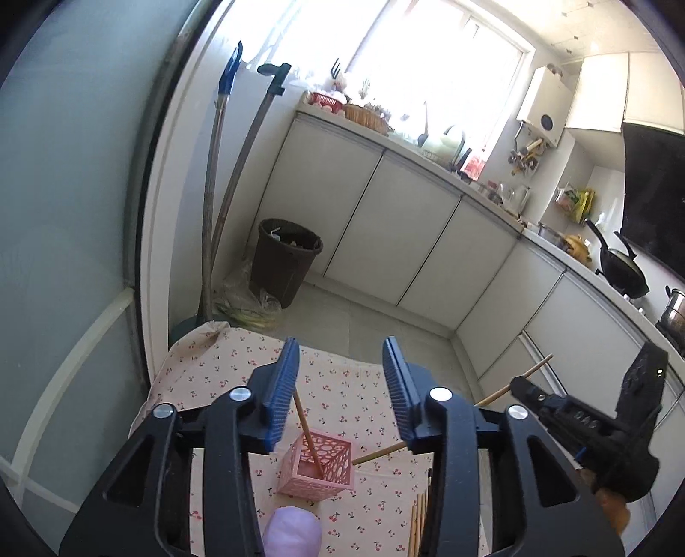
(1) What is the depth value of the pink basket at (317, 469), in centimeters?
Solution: 32.4 centimeters
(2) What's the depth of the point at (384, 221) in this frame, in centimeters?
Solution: 113.3 centimeters
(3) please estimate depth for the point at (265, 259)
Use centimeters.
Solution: 93.7 centimeters
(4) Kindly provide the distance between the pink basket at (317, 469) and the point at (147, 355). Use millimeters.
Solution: 306 millimeters
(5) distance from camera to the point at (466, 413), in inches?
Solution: 2.7 inches
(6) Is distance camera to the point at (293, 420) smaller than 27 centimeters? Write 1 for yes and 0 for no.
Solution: 0
